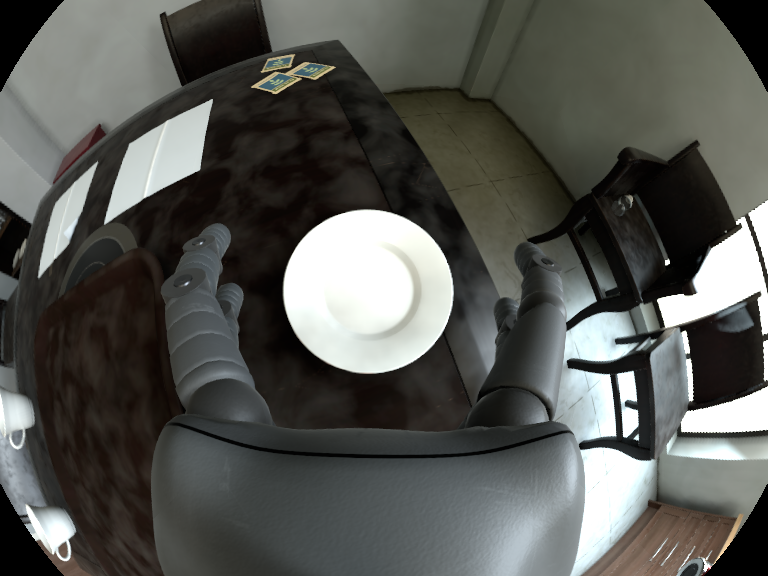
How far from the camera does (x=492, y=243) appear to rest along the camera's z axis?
110.5 cm

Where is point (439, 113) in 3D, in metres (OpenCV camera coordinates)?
(0.352, -1.106, 1.364)

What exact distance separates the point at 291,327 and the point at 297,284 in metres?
0.034

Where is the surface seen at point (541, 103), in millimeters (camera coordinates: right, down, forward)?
(991, -1161, 1128)

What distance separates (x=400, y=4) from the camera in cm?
77.2

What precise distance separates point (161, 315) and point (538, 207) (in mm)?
1546

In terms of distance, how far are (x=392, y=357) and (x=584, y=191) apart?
66.03 inches

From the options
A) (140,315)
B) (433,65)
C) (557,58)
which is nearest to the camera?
(140,315)

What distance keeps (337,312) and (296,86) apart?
1.098 ft

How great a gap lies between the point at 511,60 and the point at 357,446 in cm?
207.3

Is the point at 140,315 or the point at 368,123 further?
the point at 368,123

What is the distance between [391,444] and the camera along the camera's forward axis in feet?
0.108

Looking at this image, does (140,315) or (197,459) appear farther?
(140,315)

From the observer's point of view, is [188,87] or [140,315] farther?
[188,87]

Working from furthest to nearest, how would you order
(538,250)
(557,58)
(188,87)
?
(557,58), (188,87), (538,250)

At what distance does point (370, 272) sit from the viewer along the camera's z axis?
202mm

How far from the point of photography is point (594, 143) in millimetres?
943

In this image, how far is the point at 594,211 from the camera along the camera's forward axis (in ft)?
2.346

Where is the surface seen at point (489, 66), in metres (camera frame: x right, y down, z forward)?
(0.708, -1.486, 1.190)

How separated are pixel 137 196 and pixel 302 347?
30.5 centimetres

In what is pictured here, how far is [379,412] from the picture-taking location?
177 millimetres

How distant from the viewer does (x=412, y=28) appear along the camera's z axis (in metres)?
0.945

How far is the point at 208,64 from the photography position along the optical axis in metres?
0.622
